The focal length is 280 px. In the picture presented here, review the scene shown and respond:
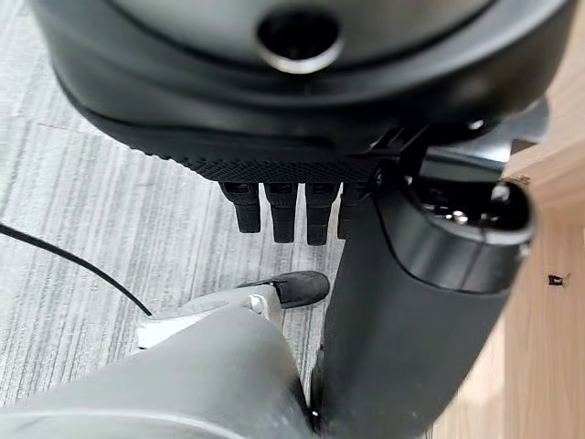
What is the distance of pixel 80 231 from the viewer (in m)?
0.52

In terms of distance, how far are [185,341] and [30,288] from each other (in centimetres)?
57.7

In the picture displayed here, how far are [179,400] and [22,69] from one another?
0.82 m

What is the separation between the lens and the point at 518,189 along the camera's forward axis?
6.2 centimetres

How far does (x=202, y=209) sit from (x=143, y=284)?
176 mm

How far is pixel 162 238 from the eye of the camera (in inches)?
21.25

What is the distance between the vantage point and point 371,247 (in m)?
0.06

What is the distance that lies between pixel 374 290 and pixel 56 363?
64.1 cm

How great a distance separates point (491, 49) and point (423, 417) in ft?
0.28

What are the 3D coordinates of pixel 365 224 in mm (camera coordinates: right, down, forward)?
(14, -1, 67)

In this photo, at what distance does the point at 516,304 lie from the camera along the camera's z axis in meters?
0.56

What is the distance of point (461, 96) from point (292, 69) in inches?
1.18

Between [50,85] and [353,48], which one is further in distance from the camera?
[50,85]

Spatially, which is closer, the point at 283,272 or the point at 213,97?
the point at 213,97

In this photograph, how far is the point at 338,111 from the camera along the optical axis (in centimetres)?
5.1

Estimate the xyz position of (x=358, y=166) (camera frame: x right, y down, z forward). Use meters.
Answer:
(0.016, -0.019, 0.082)

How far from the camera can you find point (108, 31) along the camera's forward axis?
4.3 cm

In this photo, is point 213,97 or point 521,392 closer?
point 213,97

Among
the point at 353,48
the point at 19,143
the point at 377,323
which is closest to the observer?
the point at 353,48

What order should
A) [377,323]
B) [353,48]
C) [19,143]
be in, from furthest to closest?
[19,143]
[377,323]
[353,48]

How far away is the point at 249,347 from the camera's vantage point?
0.12 metres

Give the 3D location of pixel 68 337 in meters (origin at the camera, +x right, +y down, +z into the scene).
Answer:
(-0.416, 0.187, 0.484)

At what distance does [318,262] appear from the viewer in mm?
587
